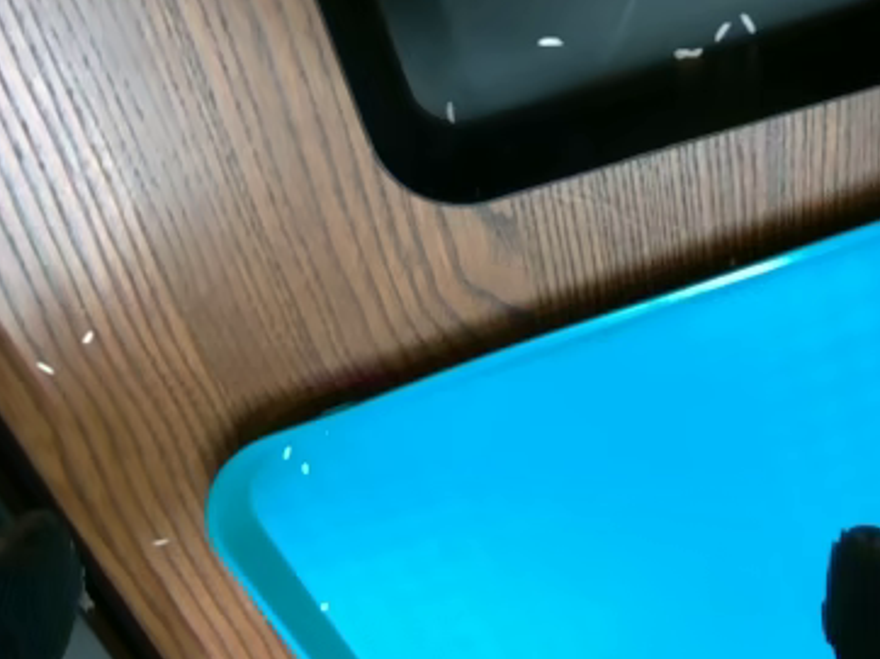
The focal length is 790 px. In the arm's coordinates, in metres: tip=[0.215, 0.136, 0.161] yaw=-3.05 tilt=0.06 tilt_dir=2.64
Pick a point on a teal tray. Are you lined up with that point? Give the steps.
Teal tray: pixel (531, 538)
Going straight down, the gripper lands at: (428, 137)
Gap right in the image: about 0.042 m
Gap up in the image: about -0.177 m
Image right, in the arm's axes = (cos(yaw), sin(yaw)) = (cos(-3.05), sin(-3.05)) = (-0.996, -0.091)
Image up, in the arm's axes = (-sin(yaw), cos(yaw)) = (0.091, -0.996)
Move = gap right * image right + gap up * image up = 0.042 * (-0.996, -0.091) + (-0.177) * (0.091, -0.996) = (-0.058, 0.172) m
Target = tip + move = (0.215, 0.136) + (-0.058, 0.172) = (0.157, 0.308) m
Length of the move = sqrt((-0.058)^2 + 0.172^2) = 0.182 m
Lined up (within 0.02 m)? 0.182 >= 0.02, so no
